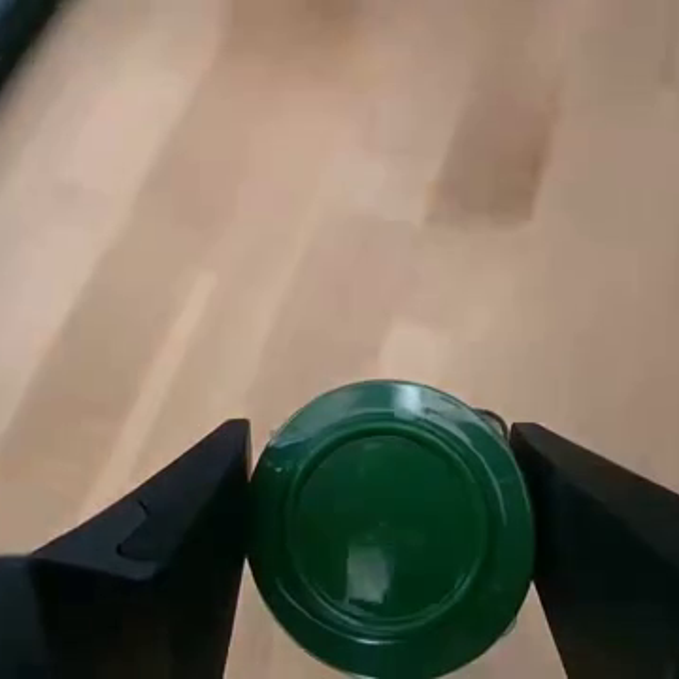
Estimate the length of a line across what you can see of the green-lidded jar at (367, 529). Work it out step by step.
Real size ≈ 4.1 cm
Edges: (253, 529), (532, 529)
Size in the image = 532 - 253 = 279 px
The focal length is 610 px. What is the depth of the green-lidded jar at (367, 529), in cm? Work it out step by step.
Distance from the camera = focal length × real size / size in the image = 610 × 4.1 / 279 = 9.0 cm
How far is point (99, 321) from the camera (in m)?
0.282
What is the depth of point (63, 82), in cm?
33.6
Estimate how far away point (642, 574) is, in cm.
6.7
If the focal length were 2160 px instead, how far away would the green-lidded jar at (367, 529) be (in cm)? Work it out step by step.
Distance from the camera = focal length × real size / size in the image = 2160 × 4.1 / 279 = 31.7 cm
